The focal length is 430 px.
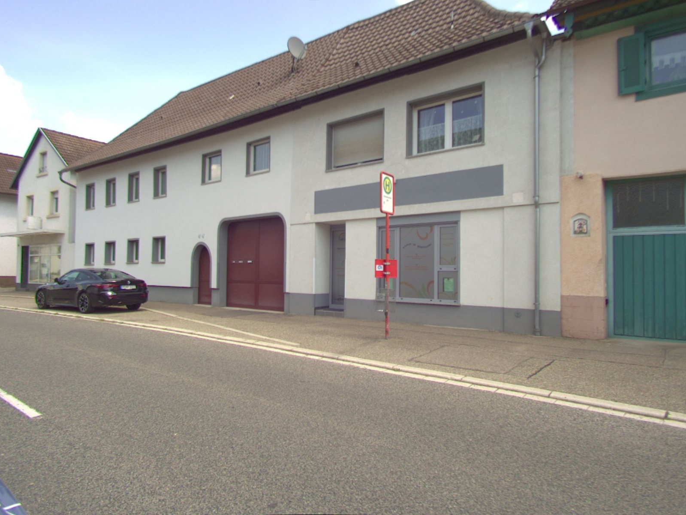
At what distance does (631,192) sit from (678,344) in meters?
2.71

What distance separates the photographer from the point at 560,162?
857 cm

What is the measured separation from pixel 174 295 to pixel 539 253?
12.8 metres

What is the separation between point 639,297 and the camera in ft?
26.8

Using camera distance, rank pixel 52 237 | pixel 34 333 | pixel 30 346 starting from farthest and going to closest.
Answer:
1. pixel 52 237
2. pixel 34 333
3. pixel 30 346

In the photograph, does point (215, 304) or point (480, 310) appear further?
point (215, 304)

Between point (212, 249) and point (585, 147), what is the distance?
445 inches

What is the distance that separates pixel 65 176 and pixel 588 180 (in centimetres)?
2314

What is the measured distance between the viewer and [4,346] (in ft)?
25.2

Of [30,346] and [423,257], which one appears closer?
[30,346]

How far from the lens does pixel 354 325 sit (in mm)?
10333

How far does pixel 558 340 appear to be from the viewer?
8.19m

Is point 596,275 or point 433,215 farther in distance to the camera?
point 433,215

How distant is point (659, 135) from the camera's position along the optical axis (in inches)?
307

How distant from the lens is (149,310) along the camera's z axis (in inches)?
552

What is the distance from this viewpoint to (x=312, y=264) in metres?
12.1

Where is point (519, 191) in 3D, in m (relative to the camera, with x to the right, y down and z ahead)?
(3.59, -1.31, 8.97)

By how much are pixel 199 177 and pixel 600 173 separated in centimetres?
1234

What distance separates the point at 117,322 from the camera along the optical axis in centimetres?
1095

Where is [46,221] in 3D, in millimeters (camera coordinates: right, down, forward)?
(-16002, -1887, 22140)

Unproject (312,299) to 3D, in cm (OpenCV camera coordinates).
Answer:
(-88, 116, 1208)

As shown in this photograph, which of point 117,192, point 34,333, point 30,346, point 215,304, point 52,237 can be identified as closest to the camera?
point 30,346

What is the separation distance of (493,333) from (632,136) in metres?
4.29
